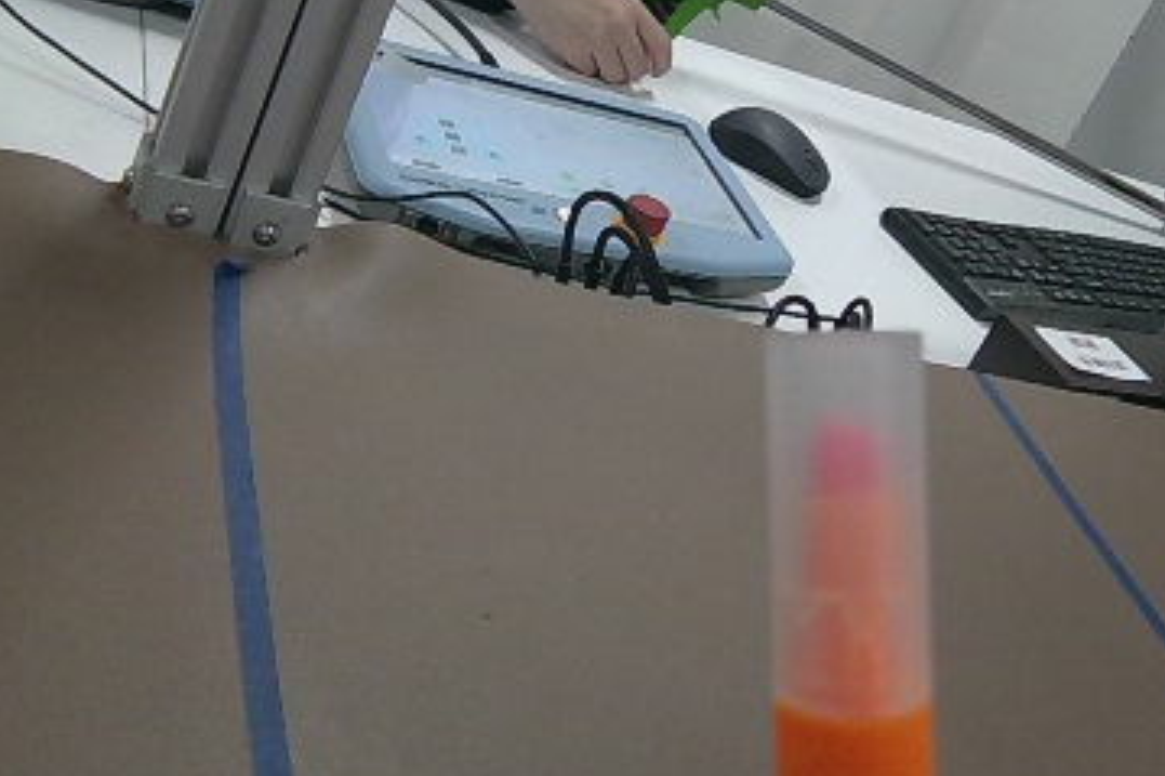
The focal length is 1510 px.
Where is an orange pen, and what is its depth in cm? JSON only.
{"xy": [848, 394], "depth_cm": 14.2}
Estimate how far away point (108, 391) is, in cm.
48.6
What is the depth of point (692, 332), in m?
0.70
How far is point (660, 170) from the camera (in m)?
1.05
